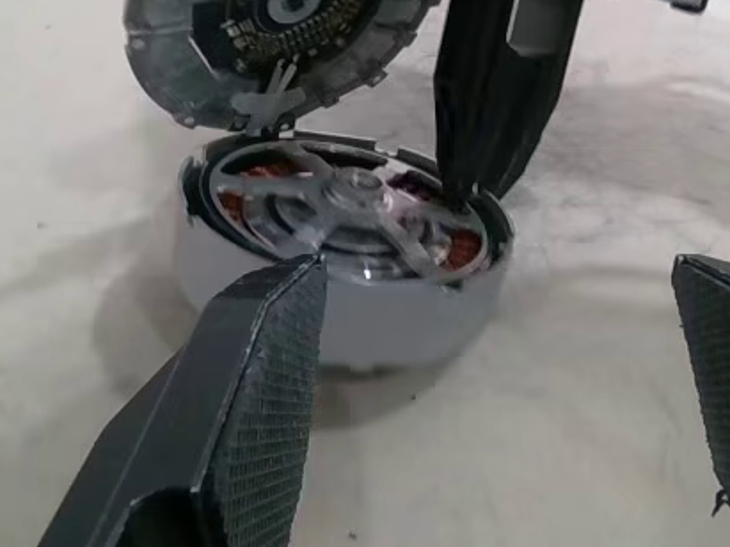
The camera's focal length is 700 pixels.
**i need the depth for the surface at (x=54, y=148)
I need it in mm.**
I'd estimate 268 mm.

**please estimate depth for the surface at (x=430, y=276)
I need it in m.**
It's about 0.182 m away.

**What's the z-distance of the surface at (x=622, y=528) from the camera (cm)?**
Maybe 17.3 cm.

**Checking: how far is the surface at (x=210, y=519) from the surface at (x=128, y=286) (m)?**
My estimate is 0.169 m.

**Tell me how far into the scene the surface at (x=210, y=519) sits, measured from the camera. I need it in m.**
I'd say 0.064 m.

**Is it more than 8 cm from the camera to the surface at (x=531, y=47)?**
Yes

